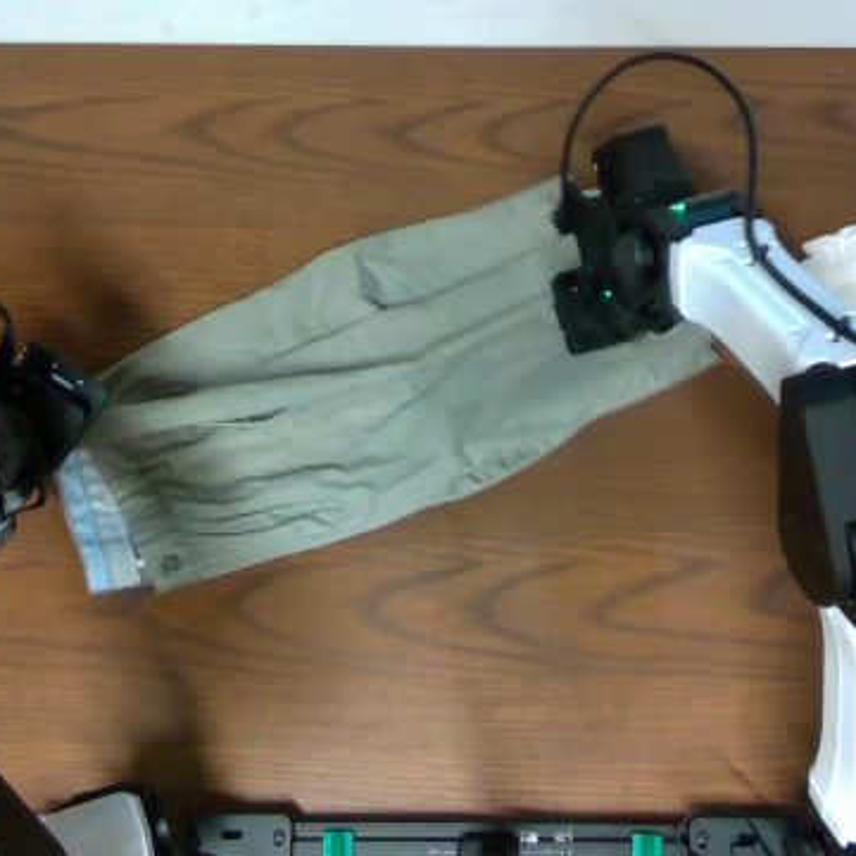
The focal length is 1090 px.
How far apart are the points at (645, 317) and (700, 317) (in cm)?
15.2
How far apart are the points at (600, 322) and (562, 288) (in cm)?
4.1
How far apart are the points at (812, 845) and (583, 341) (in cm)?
40.3
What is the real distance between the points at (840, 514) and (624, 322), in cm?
35.3
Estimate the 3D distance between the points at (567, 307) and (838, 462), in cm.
37.8
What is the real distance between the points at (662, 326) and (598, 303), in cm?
6.5
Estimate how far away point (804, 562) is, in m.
0.577
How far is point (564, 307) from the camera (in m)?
0.880
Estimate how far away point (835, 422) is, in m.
0.529
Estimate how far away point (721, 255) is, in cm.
66.7
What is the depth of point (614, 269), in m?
0.844
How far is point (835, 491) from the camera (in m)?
0.533
